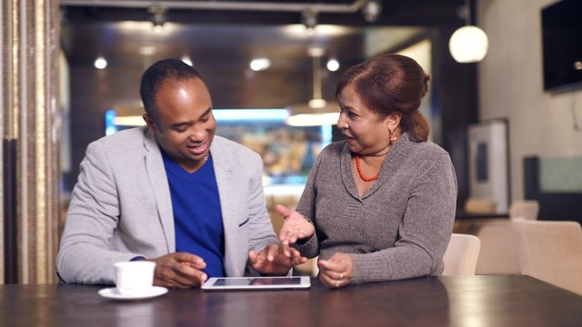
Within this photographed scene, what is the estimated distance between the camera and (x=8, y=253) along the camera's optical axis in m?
2.84

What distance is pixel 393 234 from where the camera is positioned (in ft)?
6.21

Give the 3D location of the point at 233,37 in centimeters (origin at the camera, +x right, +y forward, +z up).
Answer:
(-84, 953, 183)

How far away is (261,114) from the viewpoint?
37.3 ft

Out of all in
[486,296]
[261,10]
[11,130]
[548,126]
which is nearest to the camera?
[486,296]

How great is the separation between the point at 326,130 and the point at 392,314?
1025 cm

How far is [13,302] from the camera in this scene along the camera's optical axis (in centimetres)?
144

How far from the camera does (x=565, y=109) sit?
6.61 meters

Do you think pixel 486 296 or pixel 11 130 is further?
pixel 11 130

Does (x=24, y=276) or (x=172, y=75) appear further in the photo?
(x=24, y=276)

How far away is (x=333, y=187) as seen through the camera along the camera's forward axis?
6.65 feet

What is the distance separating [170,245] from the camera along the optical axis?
190cm

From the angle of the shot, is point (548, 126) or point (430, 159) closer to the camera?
point (430, 159)

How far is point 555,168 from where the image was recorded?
6730mm

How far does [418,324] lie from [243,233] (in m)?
0.96

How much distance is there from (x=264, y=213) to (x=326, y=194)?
25 centimetres

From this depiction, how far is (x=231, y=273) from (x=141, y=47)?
8.58 metres

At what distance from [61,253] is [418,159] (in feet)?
3.43

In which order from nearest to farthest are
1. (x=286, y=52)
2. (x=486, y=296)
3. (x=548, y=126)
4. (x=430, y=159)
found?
(x=486, y=296) < (x=430, y=159) < (x=548, y=126) < (x=286, y=52)

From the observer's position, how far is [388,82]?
195 cm

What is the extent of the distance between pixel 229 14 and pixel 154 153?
6857 mm

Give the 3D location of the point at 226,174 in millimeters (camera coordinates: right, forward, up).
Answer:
(-201, 2055, -36)

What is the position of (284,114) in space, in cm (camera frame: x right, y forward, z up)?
(-12, 1154, 86)
